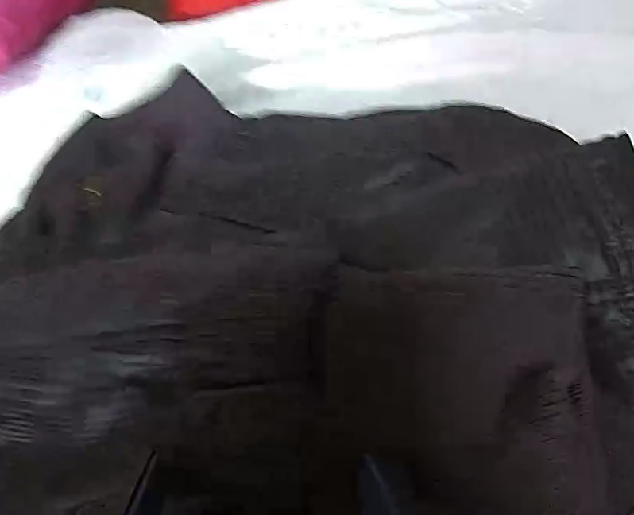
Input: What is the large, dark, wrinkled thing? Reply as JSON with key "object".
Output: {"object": "piece of clothing"}
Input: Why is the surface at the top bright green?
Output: It isn't green; it's white.
Input: is the jacket at (249, 288) further away than 400 millimetres from cam
(Y/N)
Output: N.
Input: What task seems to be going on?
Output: Handling or folding a garment
Input: please estimate depth for the point at (564, 8)
Measure in millimetres.
Output: 317
